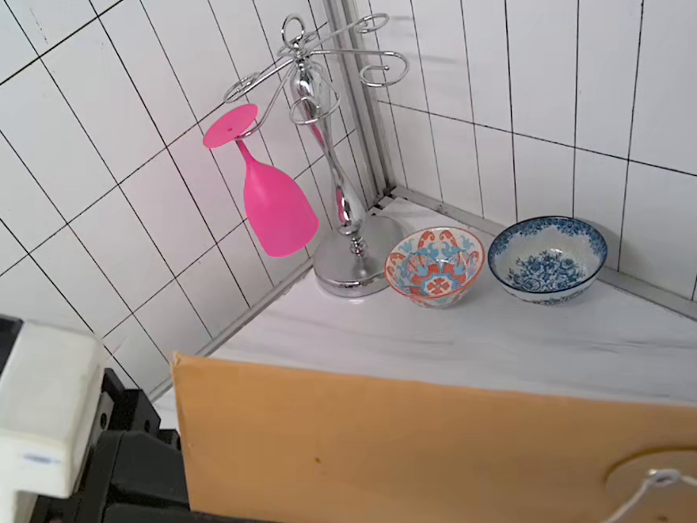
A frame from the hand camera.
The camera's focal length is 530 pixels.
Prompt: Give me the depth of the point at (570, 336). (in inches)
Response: ~25.7 in

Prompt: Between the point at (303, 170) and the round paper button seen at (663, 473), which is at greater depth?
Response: the point at (303, 170)

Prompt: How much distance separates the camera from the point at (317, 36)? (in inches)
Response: ~31.6 in

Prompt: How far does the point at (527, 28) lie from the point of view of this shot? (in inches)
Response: ~24.3 in

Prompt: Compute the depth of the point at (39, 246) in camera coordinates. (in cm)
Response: ~62.1 cm

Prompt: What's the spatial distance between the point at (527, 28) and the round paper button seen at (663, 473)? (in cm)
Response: ~56.1 cm

